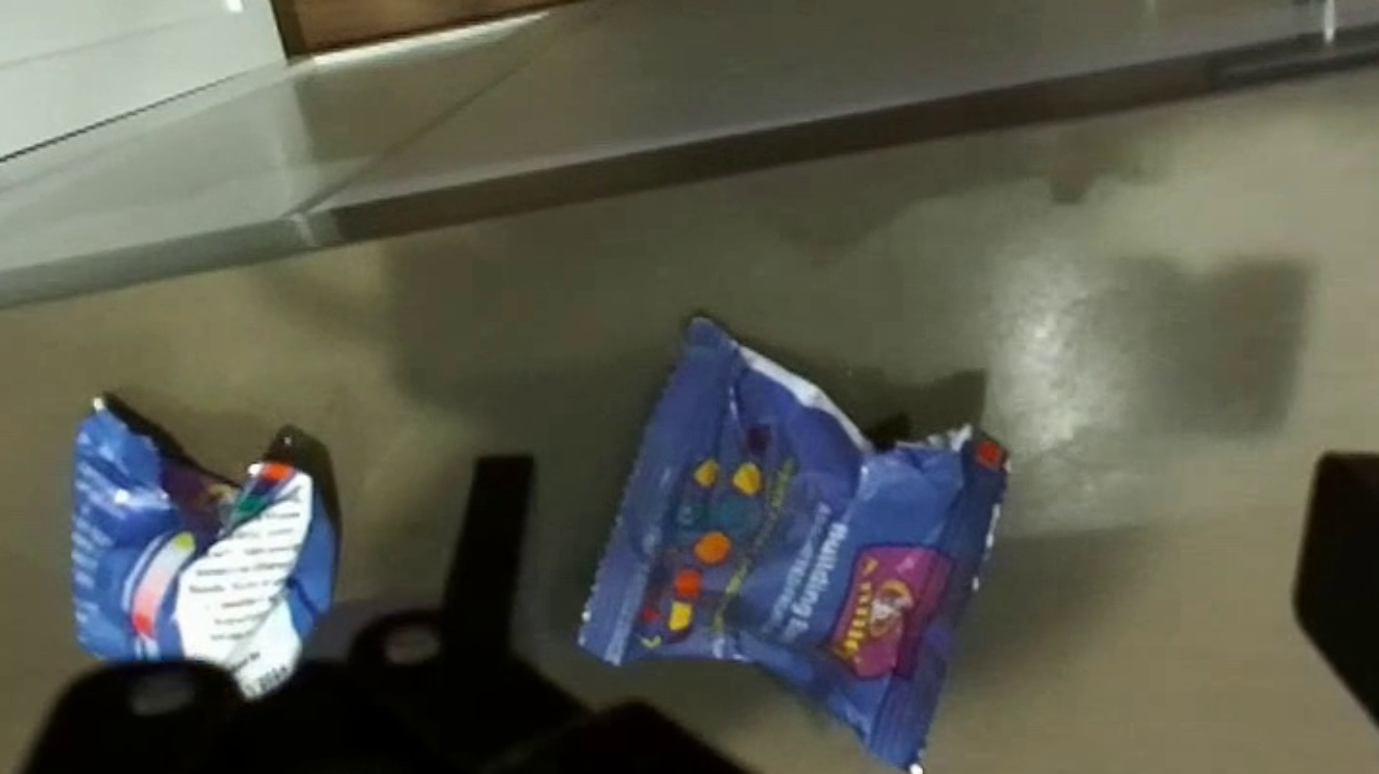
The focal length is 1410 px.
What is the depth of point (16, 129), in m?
0.80
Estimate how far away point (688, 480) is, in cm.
24.5
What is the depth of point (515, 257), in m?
0.26
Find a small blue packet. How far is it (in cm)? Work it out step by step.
Pixel: (798, 547)
Edges: (630, 481), (965, 602)
Apparent span = √((965 - 630)² + (602 - 481)²) = 356 px
Physical span ≈ 6.1 cm
Depth = focal length × physical span / apparent span = 1410 × 6.1 / 356 = 24.2 cm
